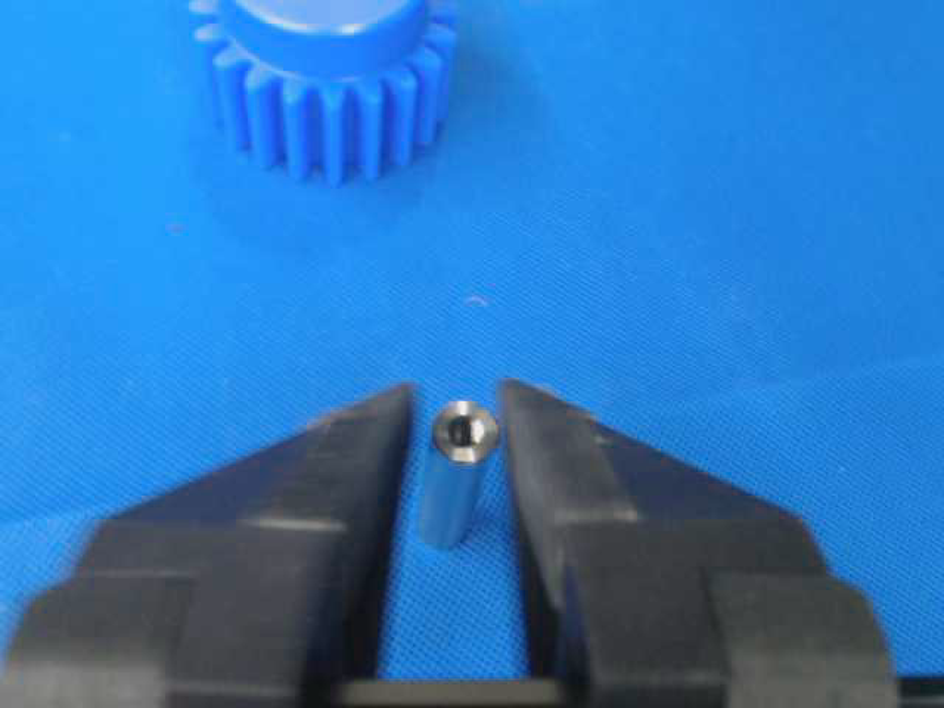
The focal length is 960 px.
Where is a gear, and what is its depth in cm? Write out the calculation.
Pixel: (332, 87)
Edges: (213, 92), (447, 92)
Apparent size = 447 - 213 = 234 px
Physical size: about 5.8 cm
Distance = focal length * physical size / apparent size = 960 * 5.8 / 234 = 23.8 cm
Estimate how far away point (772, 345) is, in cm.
23.8
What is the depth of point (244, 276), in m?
0.229
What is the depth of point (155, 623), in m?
0.081
